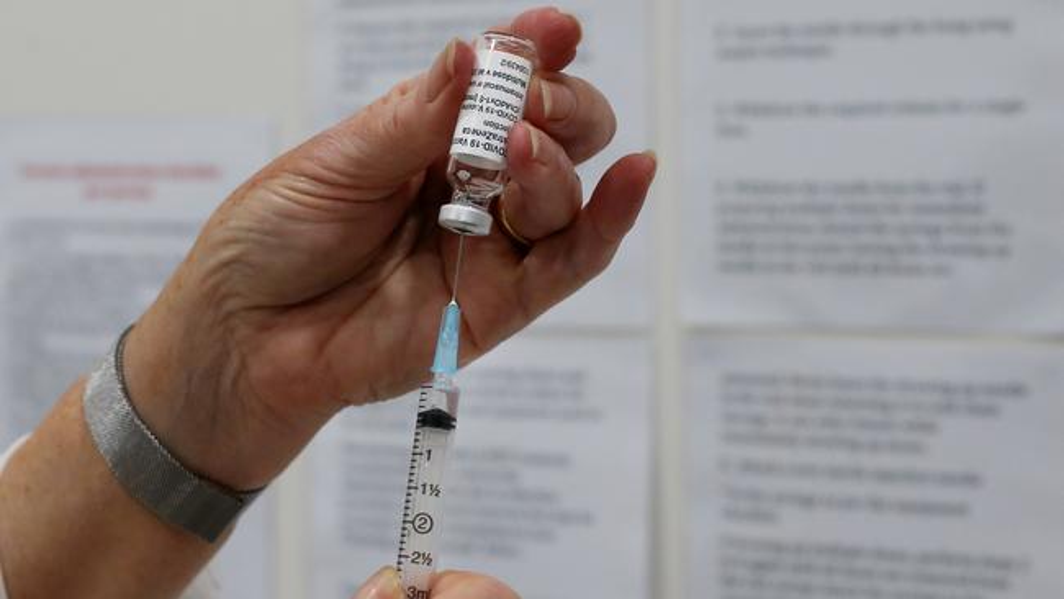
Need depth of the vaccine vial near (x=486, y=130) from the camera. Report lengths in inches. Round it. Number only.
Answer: 16
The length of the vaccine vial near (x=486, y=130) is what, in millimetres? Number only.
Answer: 49
